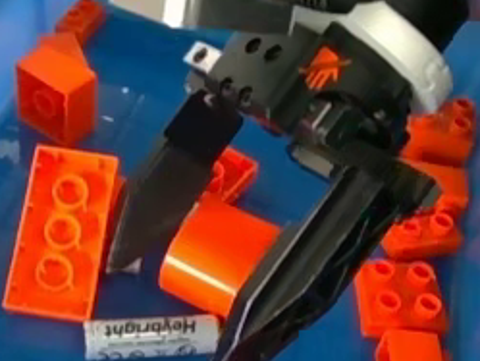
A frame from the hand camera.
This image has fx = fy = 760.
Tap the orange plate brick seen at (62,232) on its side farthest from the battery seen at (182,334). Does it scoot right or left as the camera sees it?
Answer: Right.
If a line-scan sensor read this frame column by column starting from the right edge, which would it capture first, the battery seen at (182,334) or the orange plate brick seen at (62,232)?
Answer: The battery.
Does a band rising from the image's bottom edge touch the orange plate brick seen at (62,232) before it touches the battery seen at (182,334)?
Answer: No.
